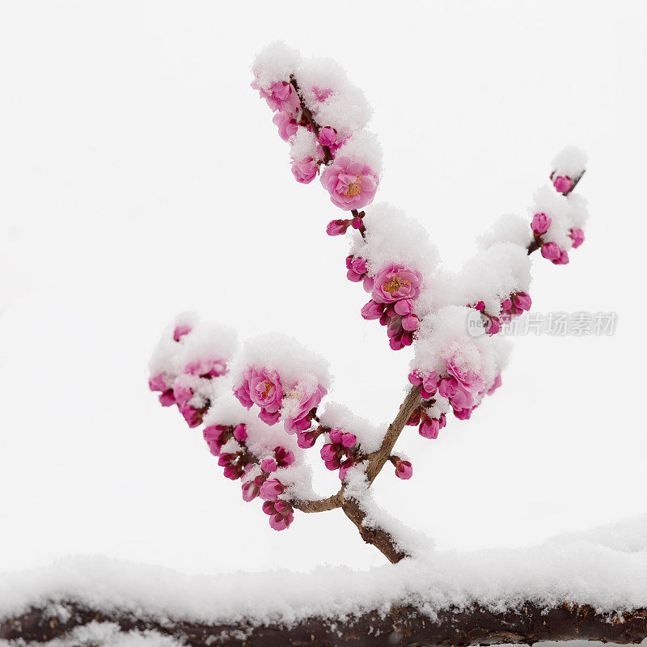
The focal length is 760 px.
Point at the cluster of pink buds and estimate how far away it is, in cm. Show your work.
Pixel: (340, 167)
Edges: (255, 80), (365, 205)
Apparent span = √((365 − 255)² + (205 − 80)²) = 167 px
True span ≈ 7.2 cm
Depth = focal length × true span ÷ apparent span = 760 × 7.2 ÷ 167 = 32.8 cm
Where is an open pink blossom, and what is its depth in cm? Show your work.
Pixel: (349, 183)
Edges: (324, 170), (374, 196)
Apparent span = √((374 − 324)² + (196 − 170)²) = 56 px
True span ≈ 2.4 cm
Depth = focal length × true span ÷ apparent span = 760 × 2.4 ÷ 56 = 32.6 cm
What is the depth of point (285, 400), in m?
0.333
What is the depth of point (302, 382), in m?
0.333
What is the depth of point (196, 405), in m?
0.374
